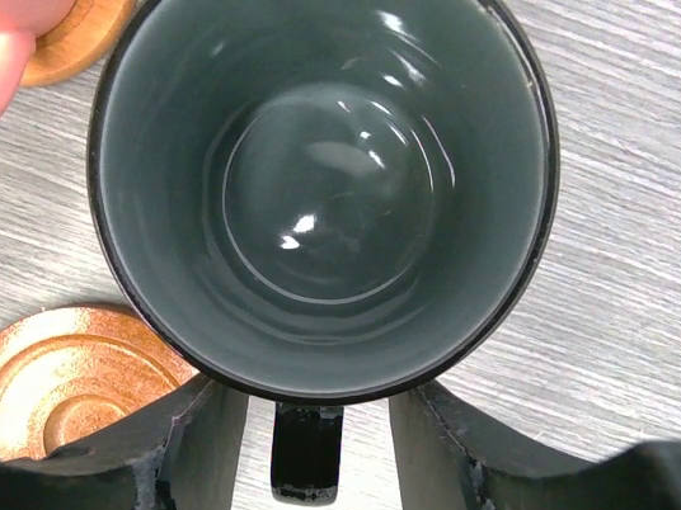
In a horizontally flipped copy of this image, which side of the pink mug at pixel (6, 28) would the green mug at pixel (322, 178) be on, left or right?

left

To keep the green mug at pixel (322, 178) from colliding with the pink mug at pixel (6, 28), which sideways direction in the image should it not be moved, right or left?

left

